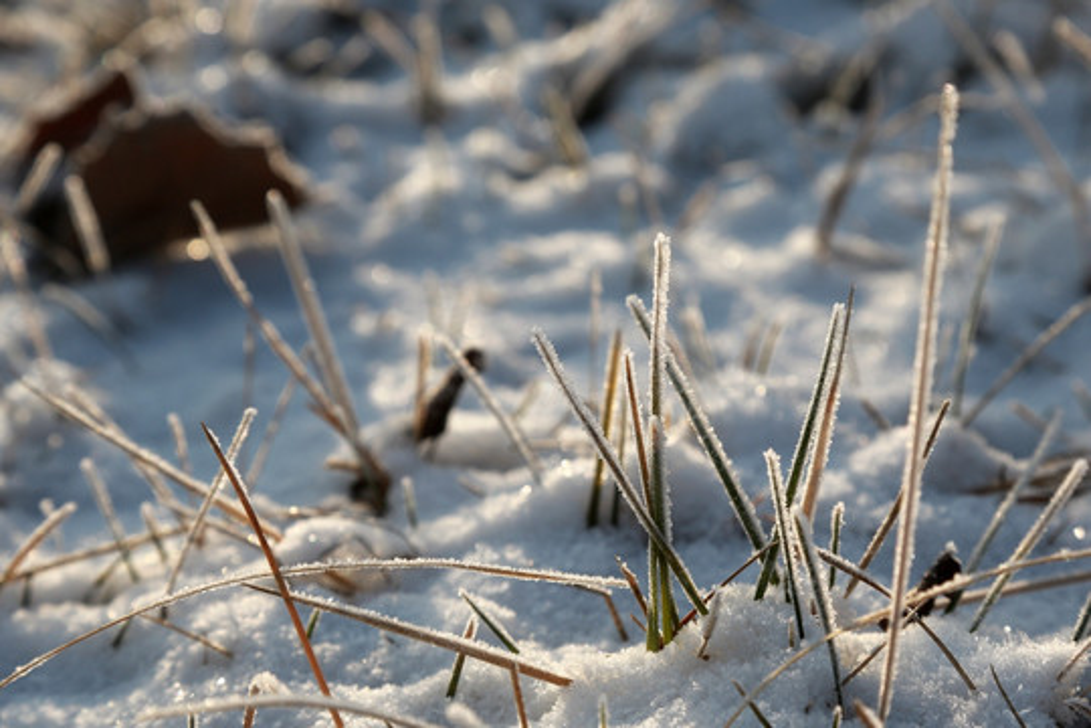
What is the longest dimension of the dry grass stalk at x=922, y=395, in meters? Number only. 0.093
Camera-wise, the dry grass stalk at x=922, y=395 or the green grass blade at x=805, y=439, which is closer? dry grass stalk
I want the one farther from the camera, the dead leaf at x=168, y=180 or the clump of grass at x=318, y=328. dead leaf
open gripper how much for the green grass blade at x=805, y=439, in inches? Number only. 0.1
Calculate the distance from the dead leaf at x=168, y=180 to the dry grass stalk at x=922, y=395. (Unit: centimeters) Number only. 31.4
